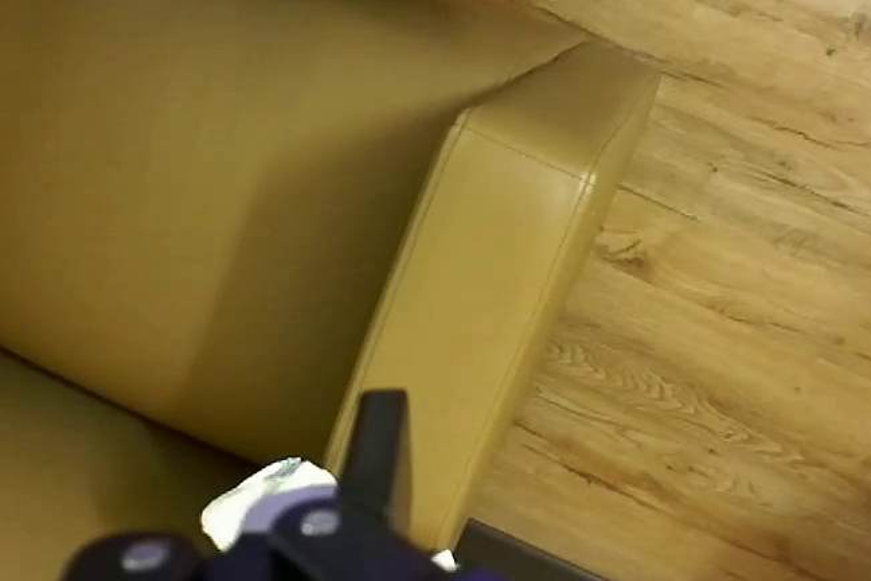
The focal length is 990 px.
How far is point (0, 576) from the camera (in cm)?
89.9
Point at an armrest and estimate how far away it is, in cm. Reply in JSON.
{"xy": [538, 147], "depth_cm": 63.0}
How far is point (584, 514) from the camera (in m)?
1.489
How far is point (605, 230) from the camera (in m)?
1.329
